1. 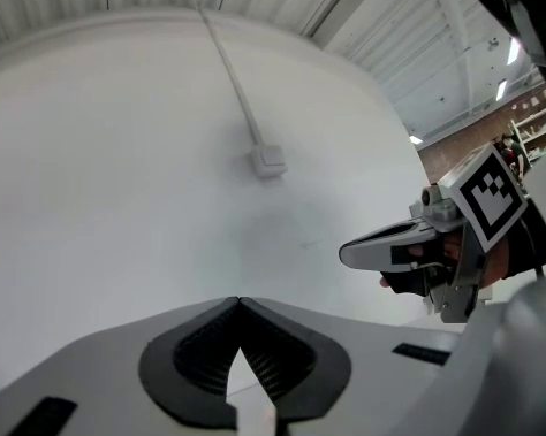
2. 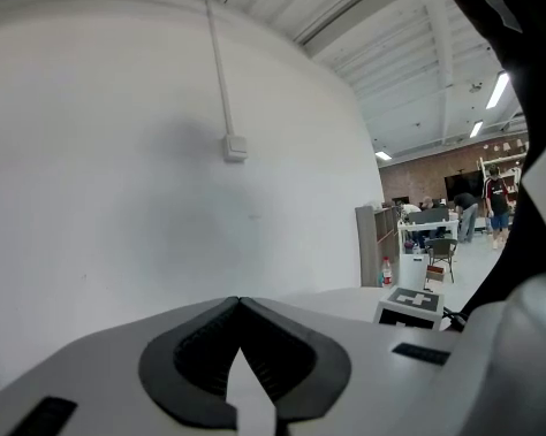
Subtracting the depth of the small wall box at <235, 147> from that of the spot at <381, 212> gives 82.0 cm.
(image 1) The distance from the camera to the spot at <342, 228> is 61.4 cm.
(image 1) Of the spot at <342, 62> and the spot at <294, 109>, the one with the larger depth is the spot at <342, 62>.
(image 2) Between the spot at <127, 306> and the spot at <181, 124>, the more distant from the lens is the spot at <181, 124>.
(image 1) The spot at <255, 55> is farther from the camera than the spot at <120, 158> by 33.9 cm.
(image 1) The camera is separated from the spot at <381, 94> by 154.0 cm.
